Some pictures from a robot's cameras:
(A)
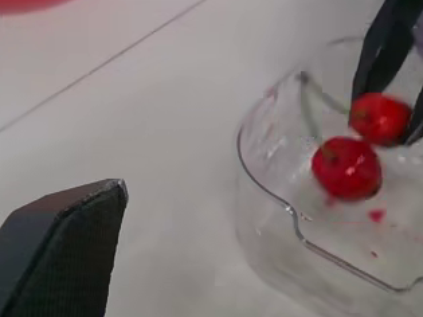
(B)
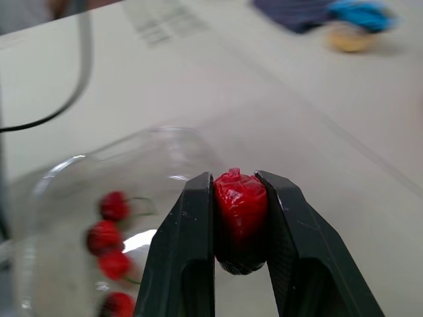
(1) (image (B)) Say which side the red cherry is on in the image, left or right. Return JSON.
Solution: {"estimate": "left"}
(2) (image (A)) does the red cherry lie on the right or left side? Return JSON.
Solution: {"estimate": "right"}
